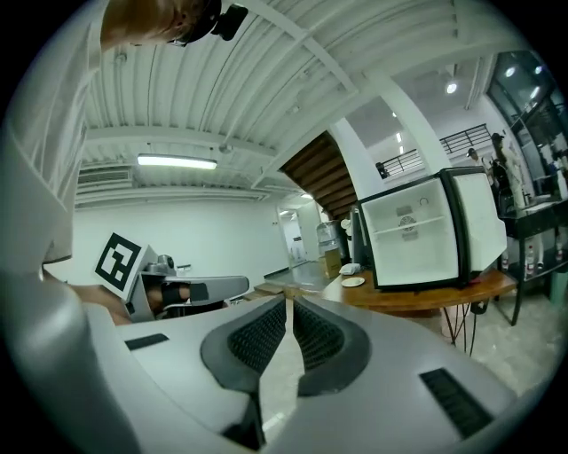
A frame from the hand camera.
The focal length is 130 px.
1. From the camera, how far is point (327, 156)?
2.96 metres.
2. From the camera, how far is point (336, 238)?
3.35 metres.
3. From the camera, how far is point (240, 180)?
4.00 metres.
4. From the camera, how far is point (199, 190)?
3.24 metres.
5. From the camera, how far is point (280, 132)?
2.49 metres.
6. From the camera, how far is point (256, 254)?
4.54 metres.
7. How far does point (204, 143) lie from the point of view of this shot?
2.02 metres.
8. How far is it from point (256, 254) over to point (240, 180)?
2.53 metres.
